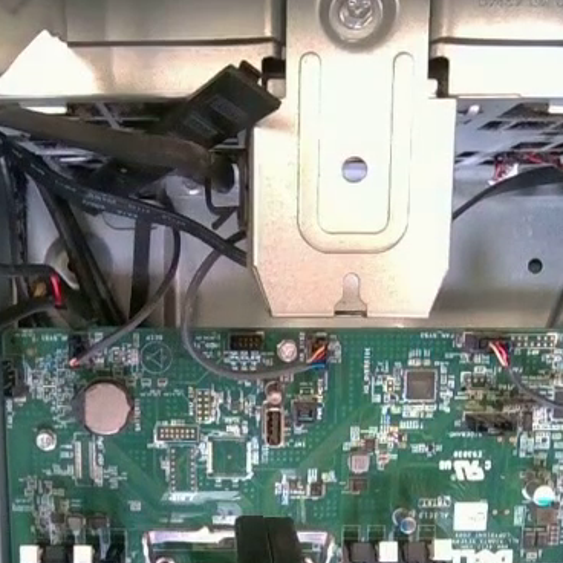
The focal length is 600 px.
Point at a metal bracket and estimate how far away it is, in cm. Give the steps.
Location: (352, 161)
Opposite edges: (252, 152), (451, 156)
Apparent span = sqrt((451 - 252)**2 + (156 - 152)**2) = 199 px
Physical span ~ 4.8 cm
Depth = focal length * physical span / apparent span = 600 * 4.8 / 199 = 14.5 cm
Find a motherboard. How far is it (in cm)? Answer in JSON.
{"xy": [413, 467], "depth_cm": 23.6}
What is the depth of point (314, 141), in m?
0.143
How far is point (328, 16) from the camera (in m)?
0.140
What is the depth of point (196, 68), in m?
0.144
